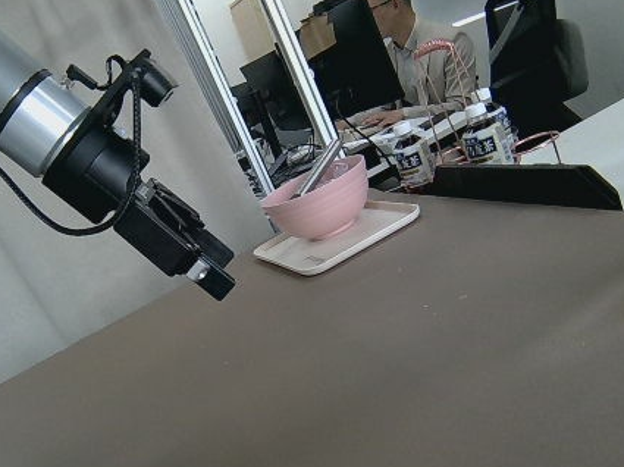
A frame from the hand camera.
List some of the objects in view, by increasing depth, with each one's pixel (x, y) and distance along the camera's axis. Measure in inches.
white plastic bottle: [483, 138]; 42.0 in
white tray: [378, 221]; 44.9 in
pink bowl: [329, 209]; 45.2 in
white plastic bottle: [413, 156]; 48.1 in

